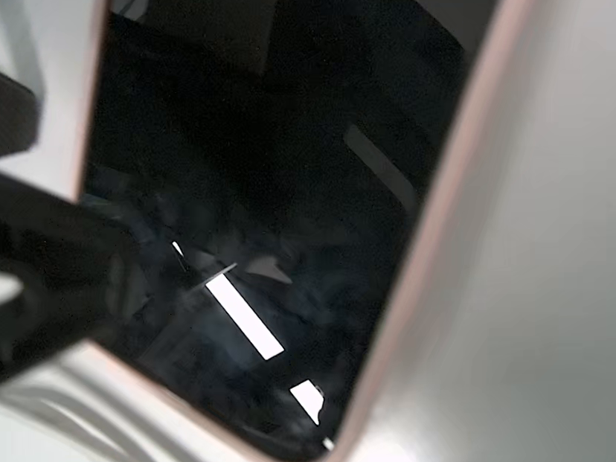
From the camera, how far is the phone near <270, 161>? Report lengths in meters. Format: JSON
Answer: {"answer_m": 0.099}
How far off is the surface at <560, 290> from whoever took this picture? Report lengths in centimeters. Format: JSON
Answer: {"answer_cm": 8.5}
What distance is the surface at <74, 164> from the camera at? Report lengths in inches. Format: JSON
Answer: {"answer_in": 4.6}
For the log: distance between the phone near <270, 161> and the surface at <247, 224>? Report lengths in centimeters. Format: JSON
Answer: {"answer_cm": 1.3}
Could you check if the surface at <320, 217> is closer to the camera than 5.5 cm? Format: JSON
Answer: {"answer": false}
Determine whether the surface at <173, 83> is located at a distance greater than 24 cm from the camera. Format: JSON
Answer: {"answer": false}
